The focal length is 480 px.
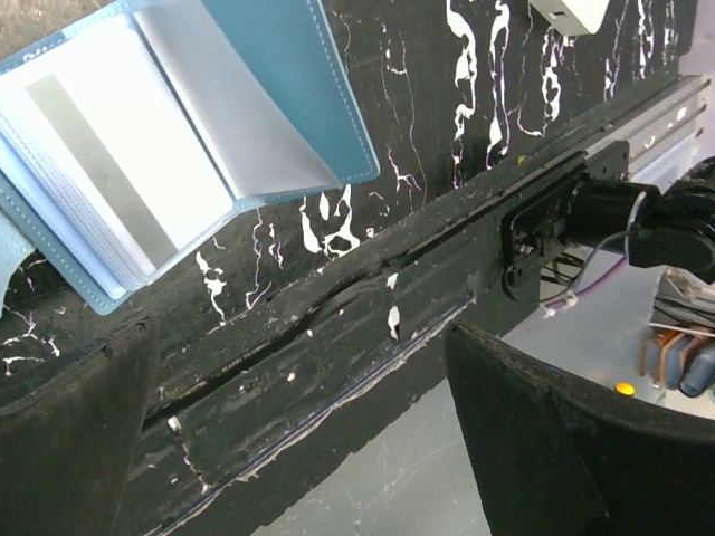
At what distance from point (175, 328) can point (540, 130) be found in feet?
1.081

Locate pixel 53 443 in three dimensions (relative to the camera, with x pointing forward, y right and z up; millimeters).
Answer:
(83, -56, -33)

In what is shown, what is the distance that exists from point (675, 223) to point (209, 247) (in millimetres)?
337

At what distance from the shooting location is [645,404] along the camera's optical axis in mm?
91

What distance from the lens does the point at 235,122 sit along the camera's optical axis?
20.6 cm

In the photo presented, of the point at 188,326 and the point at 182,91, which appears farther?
the point at 188,326

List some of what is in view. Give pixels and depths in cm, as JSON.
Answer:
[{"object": "pocketed credit card", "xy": [105, 168], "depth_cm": 18.1}]

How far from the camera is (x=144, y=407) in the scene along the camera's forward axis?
134 millimetres

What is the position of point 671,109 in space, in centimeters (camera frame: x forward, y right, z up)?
(57.2, 34.7, 17.5)

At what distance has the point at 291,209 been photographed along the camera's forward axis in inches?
10.53

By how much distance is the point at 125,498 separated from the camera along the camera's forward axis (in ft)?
0.808

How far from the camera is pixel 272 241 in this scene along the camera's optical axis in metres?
0.265

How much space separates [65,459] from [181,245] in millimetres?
134

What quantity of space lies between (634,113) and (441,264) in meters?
0.300

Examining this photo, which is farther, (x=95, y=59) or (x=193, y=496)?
(x=193, y=496)

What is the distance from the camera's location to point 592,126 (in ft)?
1.543

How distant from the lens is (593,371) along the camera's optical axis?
2.089 feet

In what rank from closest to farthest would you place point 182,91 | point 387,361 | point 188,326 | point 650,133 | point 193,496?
point 182,91 < point 188,326 < point 193,496 < point 387,361 < point 650,133
